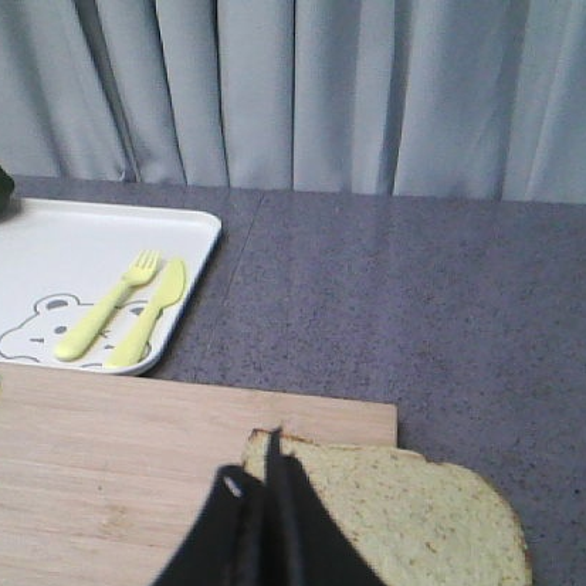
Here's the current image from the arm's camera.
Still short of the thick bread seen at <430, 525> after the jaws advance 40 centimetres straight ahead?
no
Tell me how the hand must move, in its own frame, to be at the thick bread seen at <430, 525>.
Move the gripper 0.084 metres right, 0.141 metres down and 0.188 metres forward.
